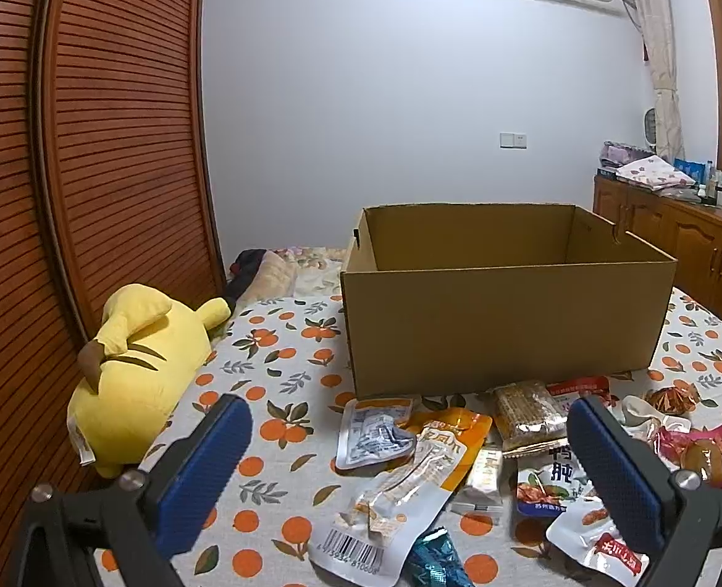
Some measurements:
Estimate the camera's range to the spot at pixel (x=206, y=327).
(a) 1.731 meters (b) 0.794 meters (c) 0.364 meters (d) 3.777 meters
b
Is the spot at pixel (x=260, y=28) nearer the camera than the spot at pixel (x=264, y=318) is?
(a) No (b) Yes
a
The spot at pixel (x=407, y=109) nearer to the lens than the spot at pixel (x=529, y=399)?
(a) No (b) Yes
a
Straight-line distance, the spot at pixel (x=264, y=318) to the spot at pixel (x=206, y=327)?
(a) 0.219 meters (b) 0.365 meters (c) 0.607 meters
b
